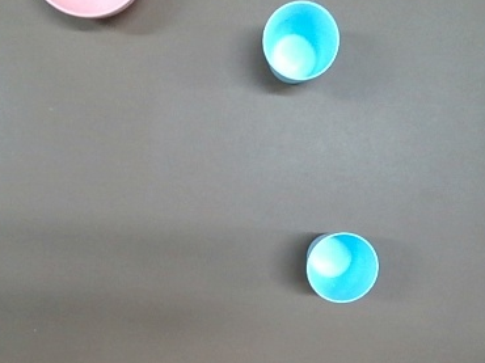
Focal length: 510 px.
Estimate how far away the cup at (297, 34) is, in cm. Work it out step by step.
Physical span ≈ 8.2 cm
Edges: (283, 5), (318, 75)
Span in pixels = √((318 − 283)² + (75 − 5)²) = 78 px
Distance from the camera = focal length × physical span ÷ span in pixels = 510 × 8.2 ÷ 78 = 53.6 cm
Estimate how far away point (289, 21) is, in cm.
55.0
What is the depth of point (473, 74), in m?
0.582
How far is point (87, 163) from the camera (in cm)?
61.2
